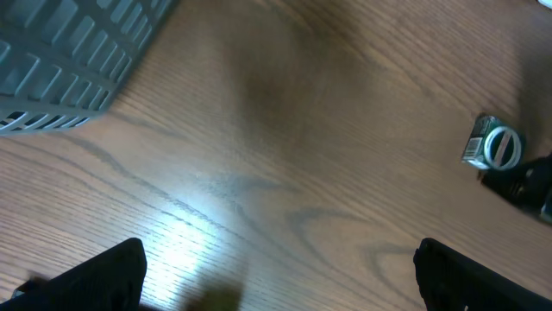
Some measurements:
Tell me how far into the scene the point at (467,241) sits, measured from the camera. 37.9 centimeters
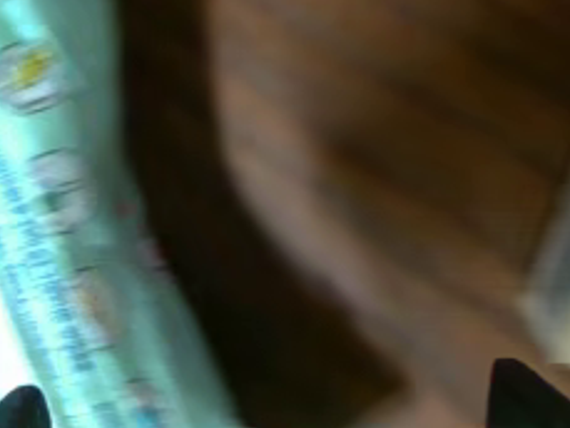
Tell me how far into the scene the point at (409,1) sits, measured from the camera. 14.6 centimeters
